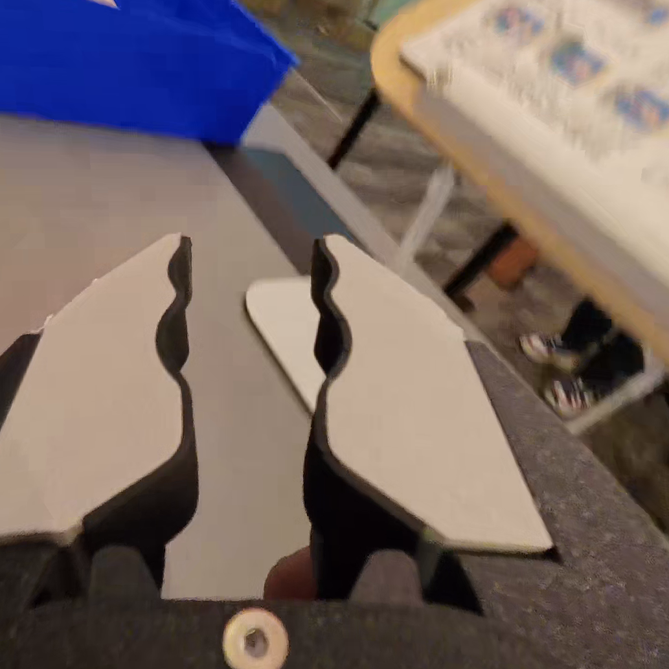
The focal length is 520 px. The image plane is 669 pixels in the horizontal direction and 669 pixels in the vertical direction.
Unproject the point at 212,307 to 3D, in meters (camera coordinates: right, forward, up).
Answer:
(-0.084, 0.335, 0.020)

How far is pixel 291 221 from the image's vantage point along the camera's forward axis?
0.475 meters

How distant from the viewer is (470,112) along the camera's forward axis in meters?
0.266

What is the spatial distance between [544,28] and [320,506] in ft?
1.073

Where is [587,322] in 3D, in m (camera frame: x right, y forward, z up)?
(1.027, 2.421, 0.076)

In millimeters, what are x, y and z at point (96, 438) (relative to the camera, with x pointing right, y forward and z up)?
(-34, 70, -14)

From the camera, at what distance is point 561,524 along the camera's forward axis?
72mm

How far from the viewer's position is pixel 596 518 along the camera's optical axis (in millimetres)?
73

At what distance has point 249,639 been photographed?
5.4cm

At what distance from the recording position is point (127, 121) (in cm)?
40.7

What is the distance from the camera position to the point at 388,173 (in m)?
3.090

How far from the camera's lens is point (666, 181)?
0.868ft

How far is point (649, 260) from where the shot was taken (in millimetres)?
234
